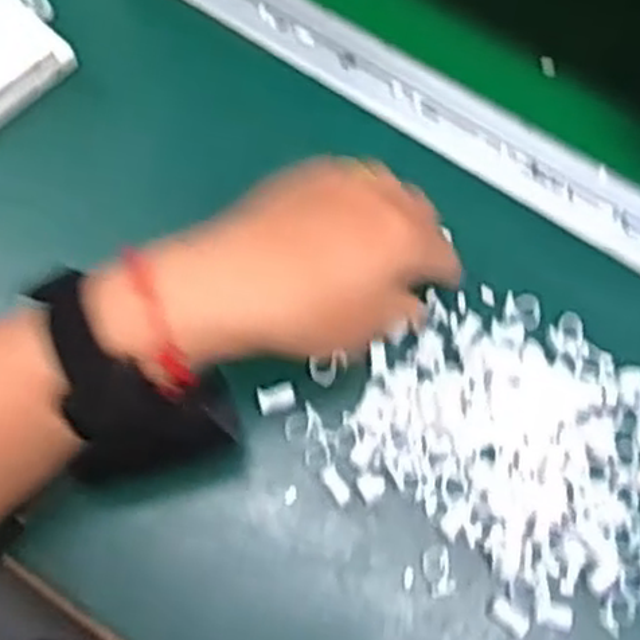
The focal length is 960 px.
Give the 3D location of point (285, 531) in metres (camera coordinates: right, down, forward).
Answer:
(-0.016, 0.099, 0.471)

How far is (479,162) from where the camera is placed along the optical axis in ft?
1.758

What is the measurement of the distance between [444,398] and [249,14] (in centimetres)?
25.4

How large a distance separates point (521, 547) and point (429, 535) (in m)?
0.043

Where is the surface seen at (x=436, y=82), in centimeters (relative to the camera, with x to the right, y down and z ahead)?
(6.9, -13.9, 54.8)

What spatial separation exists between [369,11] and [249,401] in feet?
1.091

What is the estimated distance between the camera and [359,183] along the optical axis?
40.7cm

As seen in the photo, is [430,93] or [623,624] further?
[430,93]

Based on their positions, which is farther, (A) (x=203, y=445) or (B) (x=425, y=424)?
(B) (x=425, y=424)

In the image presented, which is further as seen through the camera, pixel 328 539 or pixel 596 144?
pixel 596 144

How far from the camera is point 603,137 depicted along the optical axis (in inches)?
24.25

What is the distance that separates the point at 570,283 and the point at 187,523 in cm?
24.1

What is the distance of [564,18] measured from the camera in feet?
2.001

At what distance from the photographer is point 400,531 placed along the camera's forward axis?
466 mm

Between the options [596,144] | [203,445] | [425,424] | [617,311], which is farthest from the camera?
[596,144]

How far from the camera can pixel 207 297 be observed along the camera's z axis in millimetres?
367

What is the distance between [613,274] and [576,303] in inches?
1.01

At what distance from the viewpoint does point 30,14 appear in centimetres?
51.8

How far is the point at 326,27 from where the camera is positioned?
557 millimetres

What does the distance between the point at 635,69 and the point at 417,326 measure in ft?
0.786

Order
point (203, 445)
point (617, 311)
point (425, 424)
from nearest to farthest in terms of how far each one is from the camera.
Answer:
point (203, 445) → point (425, 424) → point (617, 311)

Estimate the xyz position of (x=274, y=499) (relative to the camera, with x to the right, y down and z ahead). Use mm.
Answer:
(-21, 84, 473)

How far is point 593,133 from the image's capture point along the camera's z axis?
619mm
